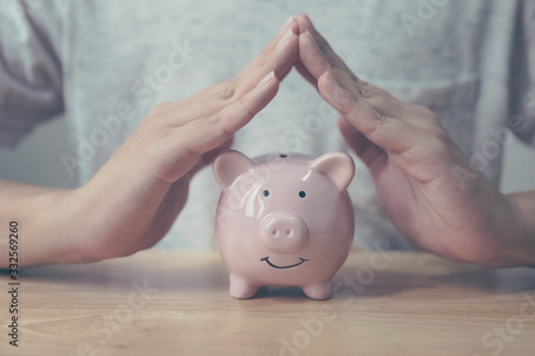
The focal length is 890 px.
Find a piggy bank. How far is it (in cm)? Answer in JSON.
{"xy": [283, 221], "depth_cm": 47.2}
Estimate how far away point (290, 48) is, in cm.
50.7
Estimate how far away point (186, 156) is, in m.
0.489
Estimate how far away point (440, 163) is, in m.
0.494
